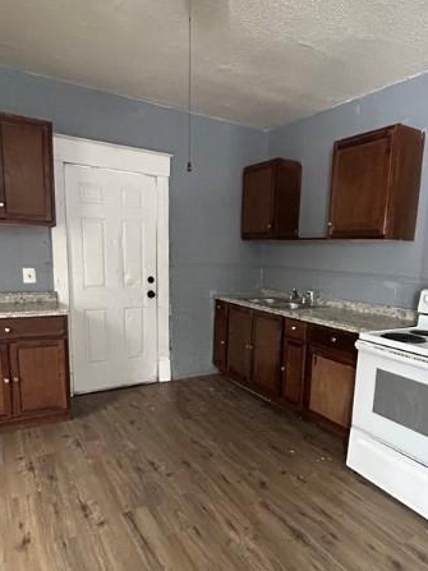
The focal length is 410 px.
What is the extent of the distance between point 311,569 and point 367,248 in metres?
2.44

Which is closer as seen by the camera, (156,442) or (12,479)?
(12,479)

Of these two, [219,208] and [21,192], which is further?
[219,208]

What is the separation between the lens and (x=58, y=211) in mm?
3532

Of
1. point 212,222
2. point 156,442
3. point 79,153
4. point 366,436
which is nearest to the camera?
point 366,436

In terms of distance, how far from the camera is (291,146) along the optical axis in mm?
4143

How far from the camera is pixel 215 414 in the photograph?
327 centimetres

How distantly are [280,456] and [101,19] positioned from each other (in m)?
2.86

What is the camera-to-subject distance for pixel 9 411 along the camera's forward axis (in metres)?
2.96

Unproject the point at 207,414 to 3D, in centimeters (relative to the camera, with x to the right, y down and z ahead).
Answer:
(-4, 108, 327)

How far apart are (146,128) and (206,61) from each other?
1.06 m

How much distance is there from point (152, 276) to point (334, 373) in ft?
6.57

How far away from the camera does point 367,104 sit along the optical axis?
3321 millimetres

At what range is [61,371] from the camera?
3.09 m

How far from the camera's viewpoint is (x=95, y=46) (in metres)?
2.86

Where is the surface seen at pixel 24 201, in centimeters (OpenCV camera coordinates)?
(-134, -58, 313)

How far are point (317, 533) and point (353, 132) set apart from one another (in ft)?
10.0

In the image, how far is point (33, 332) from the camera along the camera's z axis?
9.83ft

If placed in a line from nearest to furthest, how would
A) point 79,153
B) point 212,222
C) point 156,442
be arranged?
point 156,442 → point 79,153 → point 212,222

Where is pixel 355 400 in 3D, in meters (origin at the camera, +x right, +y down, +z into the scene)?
(0.89, 0.72, 2.39)

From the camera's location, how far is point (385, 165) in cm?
280

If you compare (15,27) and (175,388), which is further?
(175,388)

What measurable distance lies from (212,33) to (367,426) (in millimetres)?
2525
